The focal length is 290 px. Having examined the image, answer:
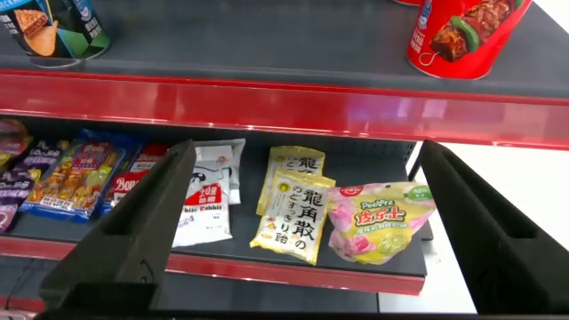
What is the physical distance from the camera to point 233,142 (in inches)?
28.40

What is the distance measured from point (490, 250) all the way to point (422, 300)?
3.594 feet

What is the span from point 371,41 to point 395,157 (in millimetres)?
513

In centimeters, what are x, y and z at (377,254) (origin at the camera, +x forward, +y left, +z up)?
(53.8, -16.8, -16.9)

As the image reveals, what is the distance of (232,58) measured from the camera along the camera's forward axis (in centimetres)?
24.9

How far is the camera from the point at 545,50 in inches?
9.78

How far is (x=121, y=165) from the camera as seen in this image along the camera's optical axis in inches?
27.20

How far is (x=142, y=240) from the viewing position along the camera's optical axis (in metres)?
0.08

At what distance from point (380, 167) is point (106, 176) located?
64.1cm

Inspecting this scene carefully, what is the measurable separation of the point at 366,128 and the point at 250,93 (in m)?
0.10

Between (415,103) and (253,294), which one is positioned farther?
(253,294)

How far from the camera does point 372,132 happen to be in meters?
0.23

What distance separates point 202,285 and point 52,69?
819 millimetres

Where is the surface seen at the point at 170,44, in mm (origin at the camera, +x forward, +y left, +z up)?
(270, 107, 110)

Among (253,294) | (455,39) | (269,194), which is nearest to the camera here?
(455,39)

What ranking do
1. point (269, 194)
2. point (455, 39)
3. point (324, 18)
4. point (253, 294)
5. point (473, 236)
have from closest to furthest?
point (473, 236)
point (455, 39)
point (324, 18)
point (269, 194)
point (253, 294)

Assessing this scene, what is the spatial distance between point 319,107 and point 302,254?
1.315ft

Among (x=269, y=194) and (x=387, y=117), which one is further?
(x=269, y=194)

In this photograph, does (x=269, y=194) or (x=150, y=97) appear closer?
(x=150, y=97)

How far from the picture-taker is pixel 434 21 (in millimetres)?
204

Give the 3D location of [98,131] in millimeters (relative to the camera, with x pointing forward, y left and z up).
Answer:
(737, 475, 80)

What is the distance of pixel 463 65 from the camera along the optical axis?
8.38 inches

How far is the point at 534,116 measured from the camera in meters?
0.23
